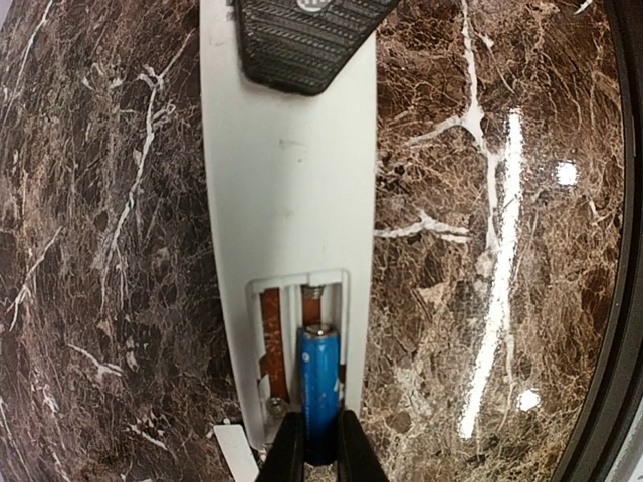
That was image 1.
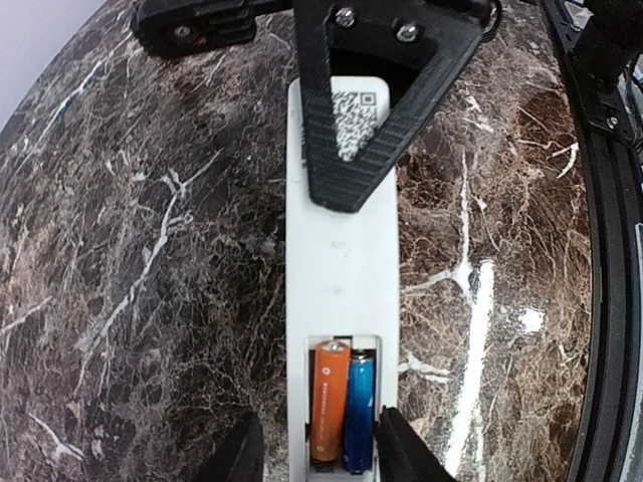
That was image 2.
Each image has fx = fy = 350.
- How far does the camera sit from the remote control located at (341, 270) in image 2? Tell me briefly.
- I'd estimate 10.3 centimeters.
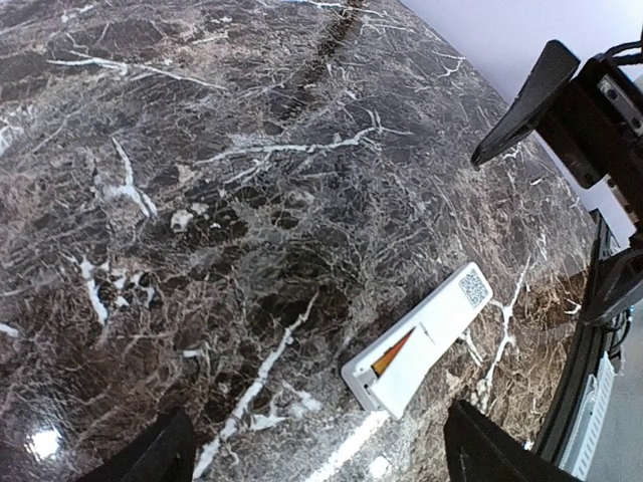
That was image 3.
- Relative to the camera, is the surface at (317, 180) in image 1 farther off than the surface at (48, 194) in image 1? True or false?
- False.
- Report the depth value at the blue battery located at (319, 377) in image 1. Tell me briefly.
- It's 8.3 centimeters away.
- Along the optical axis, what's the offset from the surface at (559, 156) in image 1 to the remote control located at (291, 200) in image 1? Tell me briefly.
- I'd say -9.9 centimeters.
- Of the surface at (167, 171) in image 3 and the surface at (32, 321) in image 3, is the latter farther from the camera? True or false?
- False.
